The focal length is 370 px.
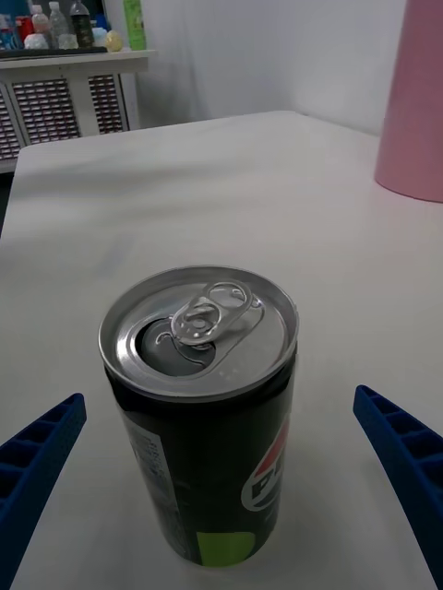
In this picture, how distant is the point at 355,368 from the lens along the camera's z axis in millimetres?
212

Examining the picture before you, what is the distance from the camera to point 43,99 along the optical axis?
2198 millimetres

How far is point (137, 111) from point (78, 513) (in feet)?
8.13

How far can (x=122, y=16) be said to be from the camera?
1807 millimetres

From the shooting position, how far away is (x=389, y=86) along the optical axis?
600 mm

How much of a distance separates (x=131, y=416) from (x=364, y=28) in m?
0.76

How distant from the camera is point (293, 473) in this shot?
0.537 feet

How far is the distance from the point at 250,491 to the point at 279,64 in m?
0.98

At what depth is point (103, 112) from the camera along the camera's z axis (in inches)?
85.96

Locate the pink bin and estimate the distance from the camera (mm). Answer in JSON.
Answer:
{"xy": [412, 101], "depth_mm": 371}

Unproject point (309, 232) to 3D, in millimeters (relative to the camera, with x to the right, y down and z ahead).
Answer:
(89, -63, 353)

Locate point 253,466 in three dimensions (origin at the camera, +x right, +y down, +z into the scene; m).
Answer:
(0.010, 0.046, 0.098)

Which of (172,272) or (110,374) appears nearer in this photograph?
(110,374)

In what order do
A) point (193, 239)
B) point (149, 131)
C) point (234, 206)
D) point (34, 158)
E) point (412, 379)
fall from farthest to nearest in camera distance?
1. point (149, 131)
2. point (34, 158)
3. point (234, 206)
4. point (193, 239)
5. point (412, 379)

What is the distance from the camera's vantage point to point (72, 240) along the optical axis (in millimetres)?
365

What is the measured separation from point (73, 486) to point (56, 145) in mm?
710

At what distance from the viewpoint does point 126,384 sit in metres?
0.08

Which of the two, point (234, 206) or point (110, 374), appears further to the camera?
point (234, 206)
